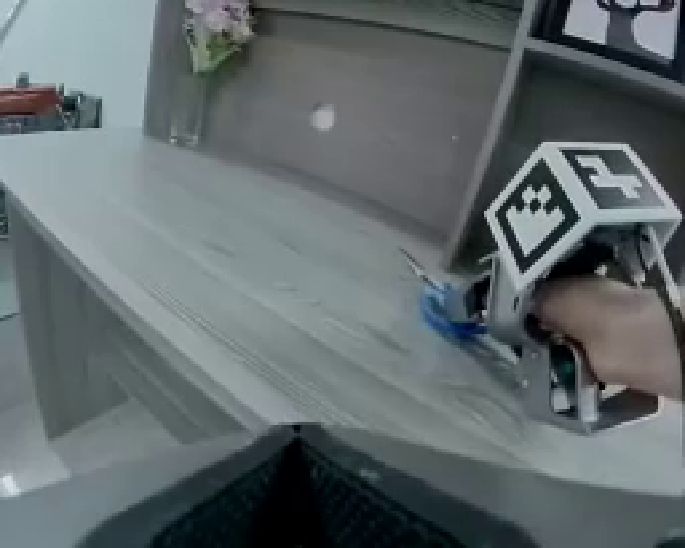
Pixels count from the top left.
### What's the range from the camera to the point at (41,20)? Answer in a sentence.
It's roughly 122.2 cm from the lens.

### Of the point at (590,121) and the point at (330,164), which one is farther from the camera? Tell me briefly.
Probably the point at (330,164).

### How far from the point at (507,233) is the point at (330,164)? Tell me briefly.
Just about 47.6 cm.

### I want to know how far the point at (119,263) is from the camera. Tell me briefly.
Approximately 32.0 cm.

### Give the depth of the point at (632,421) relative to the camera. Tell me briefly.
Estimated at 20.9 cm.

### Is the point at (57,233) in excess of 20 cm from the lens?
yes

